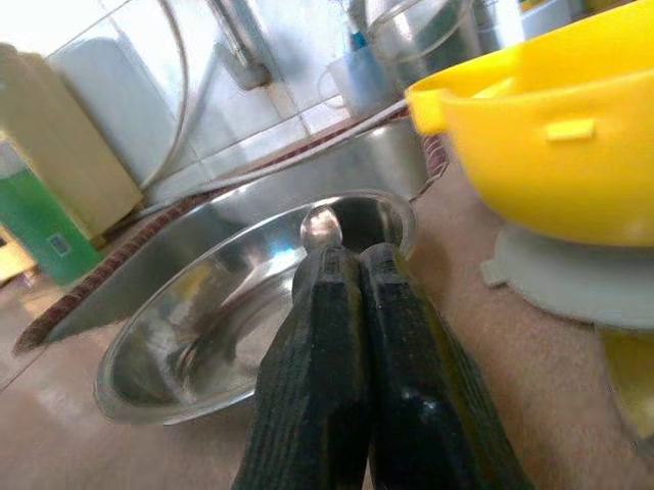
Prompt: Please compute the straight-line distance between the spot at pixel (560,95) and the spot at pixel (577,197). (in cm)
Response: About 2.5 cm.

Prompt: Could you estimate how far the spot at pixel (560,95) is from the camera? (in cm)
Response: About 8.6 cm.

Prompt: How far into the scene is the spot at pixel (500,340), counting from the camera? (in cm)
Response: About 12.9 cm.

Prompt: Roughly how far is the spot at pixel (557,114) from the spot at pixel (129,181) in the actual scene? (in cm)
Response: About 70.8 cm.

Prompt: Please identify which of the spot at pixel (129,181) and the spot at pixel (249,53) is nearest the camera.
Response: The spot at pixel (249,53).

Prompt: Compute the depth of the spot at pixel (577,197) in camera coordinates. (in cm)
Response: About 9.7 cm.

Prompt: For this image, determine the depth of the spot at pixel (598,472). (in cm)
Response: About 8.7 cm.

